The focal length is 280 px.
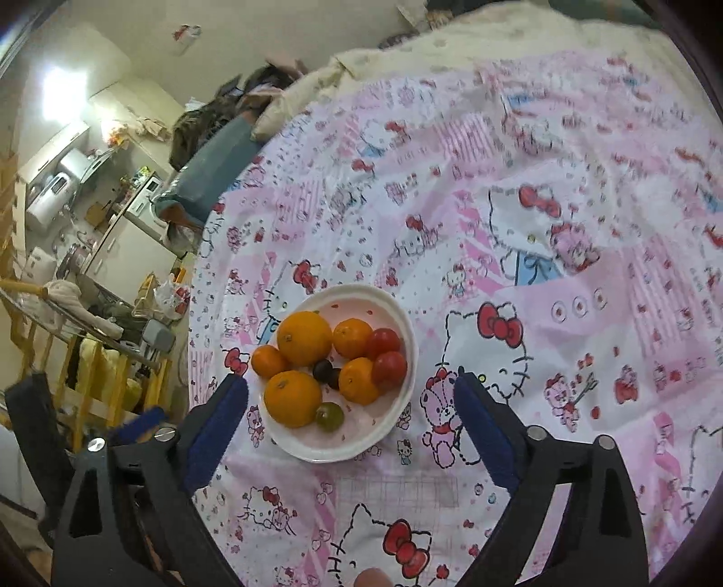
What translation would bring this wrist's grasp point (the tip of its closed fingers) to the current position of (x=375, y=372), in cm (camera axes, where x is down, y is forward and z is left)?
(2.7, 11.0, -2.1)

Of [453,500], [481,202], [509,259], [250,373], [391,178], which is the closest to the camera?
[453,500]

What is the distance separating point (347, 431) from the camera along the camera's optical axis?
0.26 metres

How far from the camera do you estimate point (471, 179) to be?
1.043 feet

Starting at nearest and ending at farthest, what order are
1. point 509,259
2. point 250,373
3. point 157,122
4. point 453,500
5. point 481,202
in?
point 453,500, point 509,259, point 481,202, point 250,373, point 157,122

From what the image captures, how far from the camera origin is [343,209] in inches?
16.43

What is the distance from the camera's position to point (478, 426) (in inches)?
3.25

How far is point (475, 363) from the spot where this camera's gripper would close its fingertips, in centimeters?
13.5

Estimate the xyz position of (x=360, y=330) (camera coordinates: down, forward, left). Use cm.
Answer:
(2.9, 27.7, -1.0)

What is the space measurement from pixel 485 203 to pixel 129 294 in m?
2.56

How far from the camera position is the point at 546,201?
236 mm

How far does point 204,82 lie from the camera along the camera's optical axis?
1007 millimetres

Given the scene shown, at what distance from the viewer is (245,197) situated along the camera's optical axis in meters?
0.50

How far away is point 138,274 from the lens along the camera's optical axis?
6.345ft

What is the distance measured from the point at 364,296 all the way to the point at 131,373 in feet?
7.00

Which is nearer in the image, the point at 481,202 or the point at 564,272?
the point at 564,272

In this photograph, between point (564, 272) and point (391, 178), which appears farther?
point (391, 178)

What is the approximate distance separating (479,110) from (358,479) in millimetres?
529

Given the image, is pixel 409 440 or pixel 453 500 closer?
pixel 453 500

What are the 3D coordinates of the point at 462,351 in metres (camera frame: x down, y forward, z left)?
(0.044, 0.225, -0.096)

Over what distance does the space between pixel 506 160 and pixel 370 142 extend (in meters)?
0.26

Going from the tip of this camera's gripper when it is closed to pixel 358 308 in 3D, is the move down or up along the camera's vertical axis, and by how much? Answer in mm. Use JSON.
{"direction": "up", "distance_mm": 28}

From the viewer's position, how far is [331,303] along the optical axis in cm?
33.3

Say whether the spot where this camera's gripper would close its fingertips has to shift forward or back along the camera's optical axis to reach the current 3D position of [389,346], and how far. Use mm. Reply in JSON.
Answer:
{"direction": "forward", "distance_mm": 122}

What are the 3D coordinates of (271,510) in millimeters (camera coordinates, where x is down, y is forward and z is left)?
(233, 237, 88)

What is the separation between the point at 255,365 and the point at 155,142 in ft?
10.32

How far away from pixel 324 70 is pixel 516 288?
0.94 metres
